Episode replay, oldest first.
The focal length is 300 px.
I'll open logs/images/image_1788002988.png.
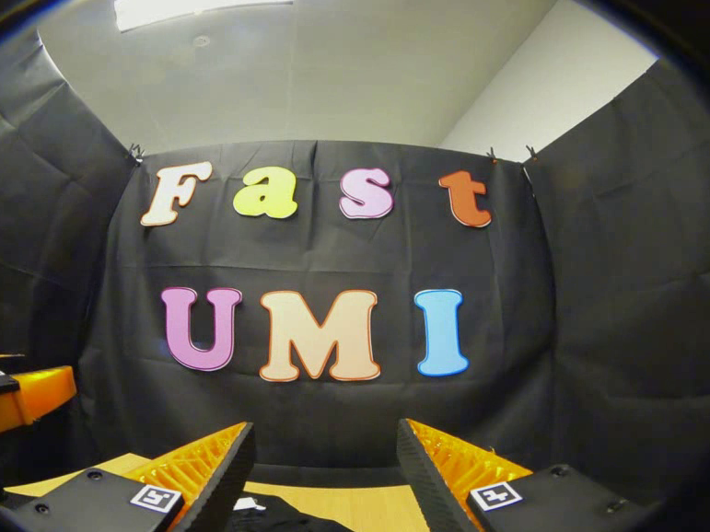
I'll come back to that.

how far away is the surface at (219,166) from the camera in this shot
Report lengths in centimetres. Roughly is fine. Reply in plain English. I'd estimate 112 centimeters.
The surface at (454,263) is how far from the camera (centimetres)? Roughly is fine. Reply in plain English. The camera is 99 centimeters from the surface at (454,263).
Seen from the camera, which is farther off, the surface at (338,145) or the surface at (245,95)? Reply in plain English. the surface at (245,95)
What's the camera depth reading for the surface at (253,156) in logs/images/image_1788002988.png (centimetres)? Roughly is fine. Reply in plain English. Roughly 115 centimeters.
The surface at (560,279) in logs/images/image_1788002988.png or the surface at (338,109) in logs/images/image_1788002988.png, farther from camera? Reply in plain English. The surface at (338,109) in logs/images/image_1788002988.png lies farther out.
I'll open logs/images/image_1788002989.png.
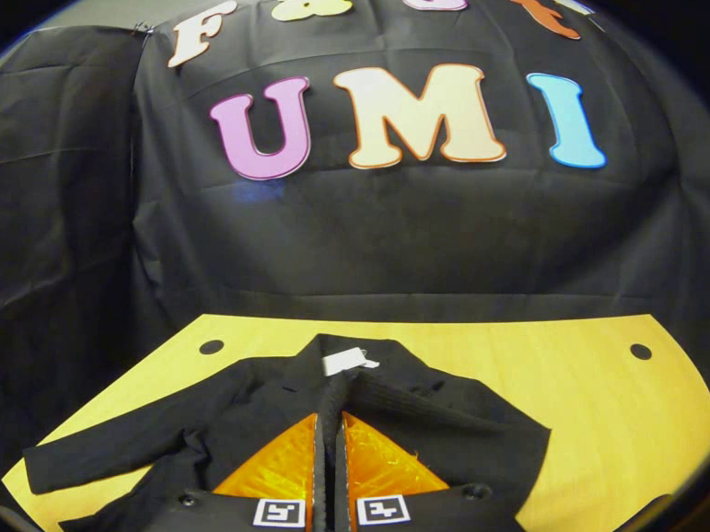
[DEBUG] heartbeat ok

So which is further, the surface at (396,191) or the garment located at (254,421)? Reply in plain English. It would be the surface at (396,191).
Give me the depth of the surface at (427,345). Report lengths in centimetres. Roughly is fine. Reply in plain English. Maybe 47 centimeters.
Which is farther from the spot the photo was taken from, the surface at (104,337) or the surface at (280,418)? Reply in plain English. The surface at (104,337) is farther.
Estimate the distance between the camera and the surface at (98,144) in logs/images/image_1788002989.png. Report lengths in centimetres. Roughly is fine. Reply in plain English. 60 centimeters.
